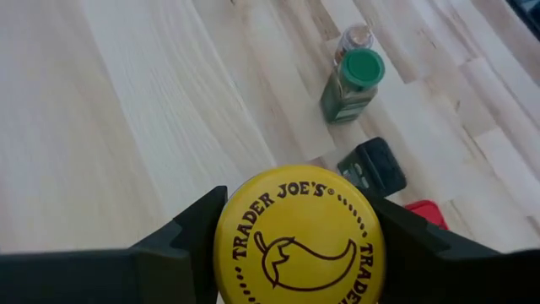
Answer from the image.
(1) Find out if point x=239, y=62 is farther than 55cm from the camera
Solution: nope
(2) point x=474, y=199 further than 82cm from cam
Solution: nope
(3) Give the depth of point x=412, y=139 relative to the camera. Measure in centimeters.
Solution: 37.0cm
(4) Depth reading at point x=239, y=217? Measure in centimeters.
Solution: 7.2cm
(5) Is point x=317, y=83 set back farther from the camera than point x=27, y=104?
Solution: yep
